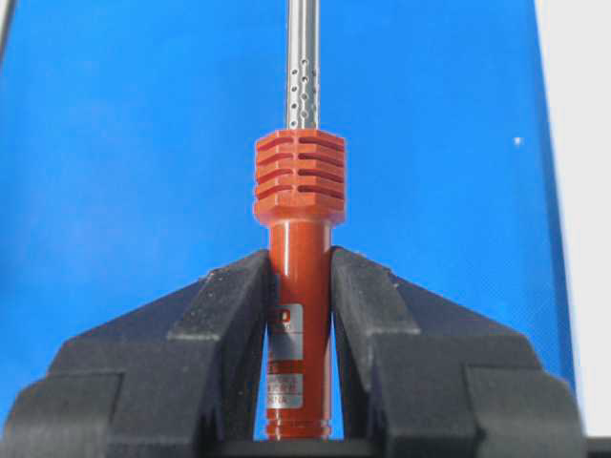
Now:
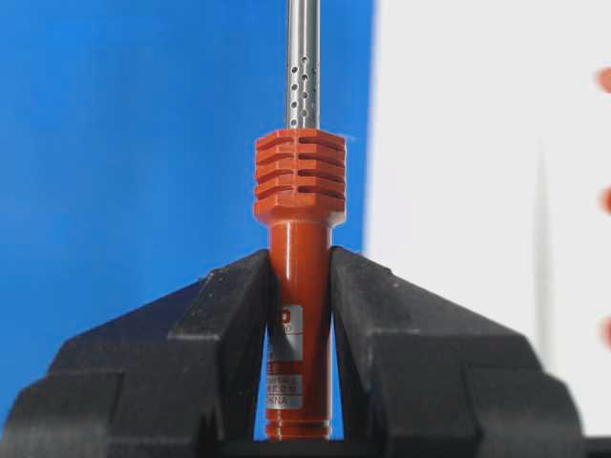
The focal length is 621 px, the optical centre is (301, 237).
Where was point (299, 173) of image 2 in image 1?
moved
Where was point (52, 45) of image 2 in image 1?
[175, 57]
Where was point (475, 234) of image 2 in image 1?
out of view
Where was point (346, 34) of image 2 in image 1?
[507, 15]
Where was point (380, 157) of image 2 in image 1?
[565, 152]
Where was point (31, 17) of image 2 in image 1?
[151, 31]
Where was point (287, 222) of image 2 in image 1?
moved
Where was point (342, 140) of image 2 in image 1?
moved
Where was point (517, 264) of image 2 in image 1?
out of view
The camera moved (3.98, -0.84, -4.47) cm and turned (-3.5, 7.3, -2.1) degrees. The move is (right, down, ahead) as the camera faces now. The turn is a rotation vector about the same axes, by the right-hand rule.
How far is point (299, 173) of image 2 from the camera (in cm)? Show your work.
Same point in image 1: it moved, so can't triangulate
Depth ≈ 15.3 cm
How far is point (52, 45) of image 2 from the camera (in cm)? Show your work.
Same point in image 1: (175, 57)
Lens distortion: small
With the camera's turn undone = (175, 57) rotated by (3.5, -7.3, 2.1) degrees = (94, 2)
Shift in y = 2 - 45 = -43 px
Pixels from centre = 2 - 237 = -235 px
Depth = (focal length * move down - pixels from centre * move ahead) / shift = (621 * (-0.84) - (-235) * (-4.47)) / (-43) = (-521.64 - 1050.45) / (-43) = -1572.09 / (-43) = 36.6 cm
